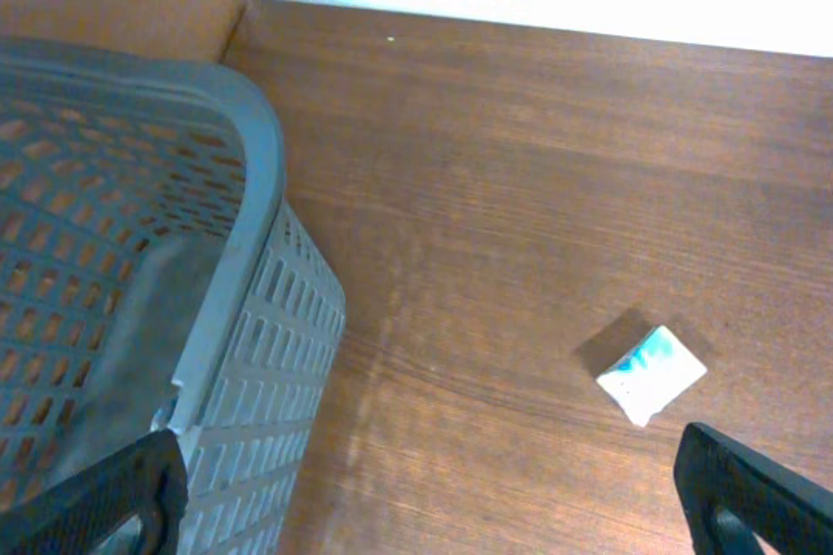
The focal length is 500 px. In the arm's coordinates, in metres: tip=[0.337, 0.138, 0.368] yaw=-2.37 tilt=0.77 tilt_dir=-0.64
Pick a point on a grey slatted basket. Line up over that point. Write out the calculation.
Grey slatted basket: at (233, 232)
Where the gripper would land: (495, 438)
Gap right in the picture ≈ -0.106 m
Gap up in the picture ≈ 0.090 m
Picture right, in the arm's axes = (cos(yaw), sin(yaw)) = (cos(-2.37), sin(-2.37)) = (-0.717, -0.697)
Picture up, in the arm's axes = (-sin(yaw), cos(yaw)) = (0.697, -0.717)
Move = gap right * picture right + gap up * picture up = -0.106 * (-0.717, -0.697) + 0.090 * (0.697, -0.717) = (0.139, 0.009) m
Goal = tip + move = (0.337, 0.138) + (0.139, 0.009) = (0.476, 0.147) m
Distance to move = sqrt(0.139^2 + 0.009^2) = 0.139 m
Lined up already (within 0.02 m)? 0.139 >= 0.02, so no
